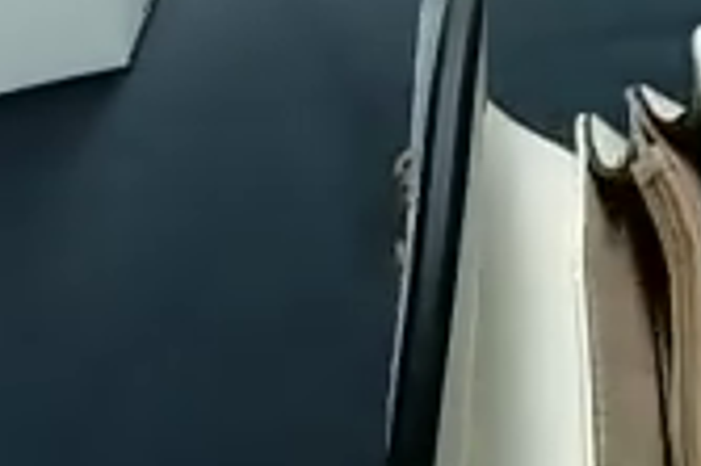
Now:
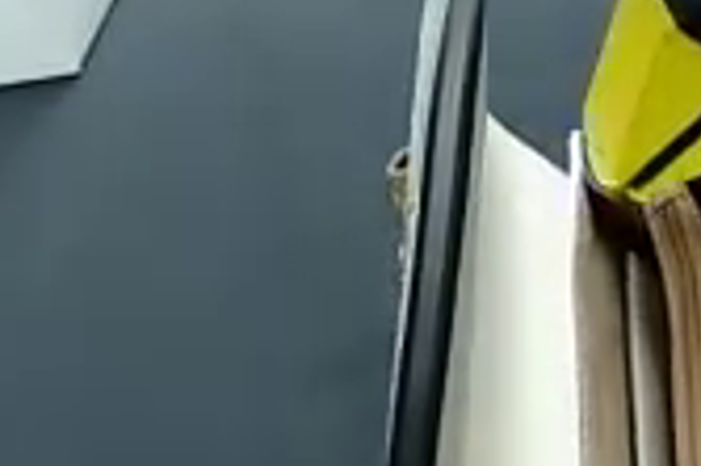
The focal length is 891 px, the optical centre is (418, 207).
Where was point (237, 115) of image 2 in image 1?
[311, 101]
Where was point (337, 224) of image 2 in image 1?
hidden
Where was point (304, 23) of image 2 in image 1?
[372, 2]
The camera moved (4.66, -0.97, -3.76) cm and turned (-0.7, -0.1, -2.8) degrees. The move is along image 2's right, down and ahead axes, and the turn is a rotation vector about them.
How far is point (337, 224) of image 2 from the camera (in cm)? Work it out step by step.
Same point in image 1: hidden, so can't triangulate
Depth by eye ≈ 39.5 cm
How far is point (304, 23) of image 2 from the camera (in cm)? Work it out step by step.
Same point in image 1: (372, 2)
Lens distortion: small
Corrected for the turn = (372, 2) rotated by (0.7, 0.1, 2.8) degrees = (384, -11)
Disparity in x = 384 - 304 = 80 px
Pixels from centre = 384 - 418 = -34 px
Depth = (focal length * move right - pixels from centre * move ahead) / disparity = (891 * 4.66 - (-34) * (-3.76)) / 80 = (4152.06 - 127.84) / 80 = 4024.22 / 80 = 50.3 cm
